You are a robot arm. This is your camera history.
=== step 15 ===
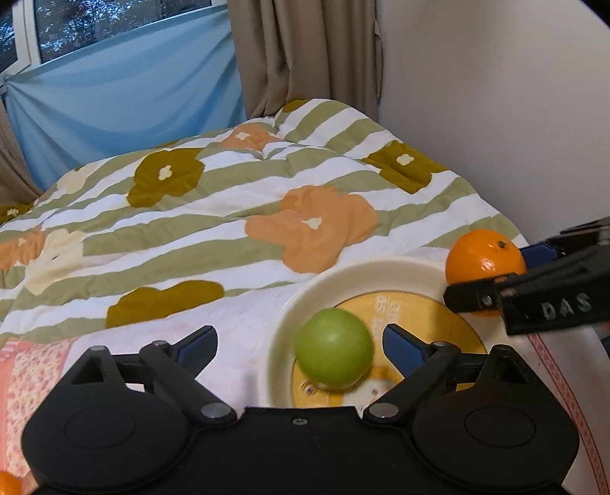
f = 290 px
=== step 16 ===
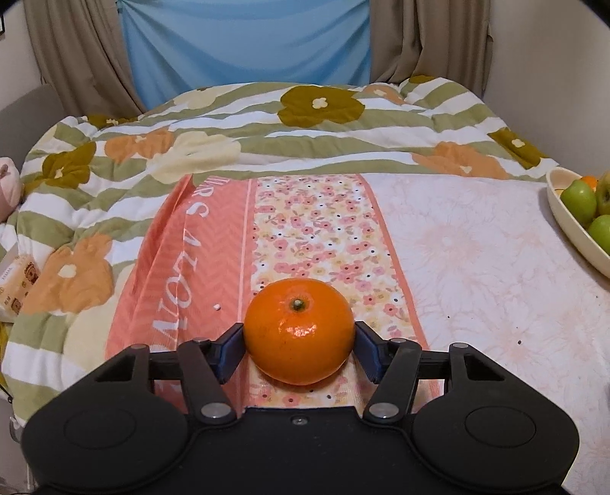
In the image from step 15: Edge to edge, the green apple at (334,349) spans 5 centimetres.
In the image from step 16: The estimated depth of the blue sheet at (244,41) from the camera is 100 centimetres.
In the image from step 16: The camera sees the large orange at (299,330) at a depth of 13 centimetres.
